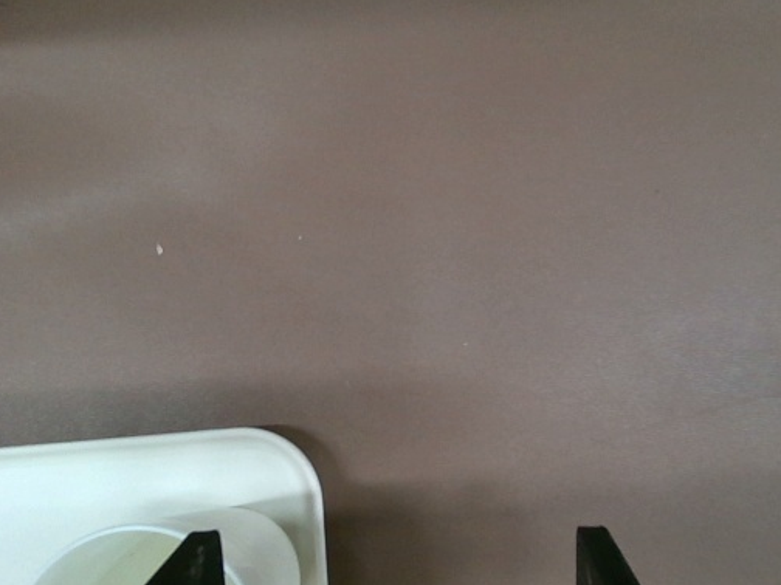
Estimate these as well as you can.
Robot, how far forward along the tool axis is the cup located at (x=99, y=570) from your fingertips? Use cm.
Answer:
About 4.5 centimetres
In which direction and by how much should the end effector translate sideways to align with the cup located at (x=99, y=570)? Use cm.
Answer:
11.0 centimetres left
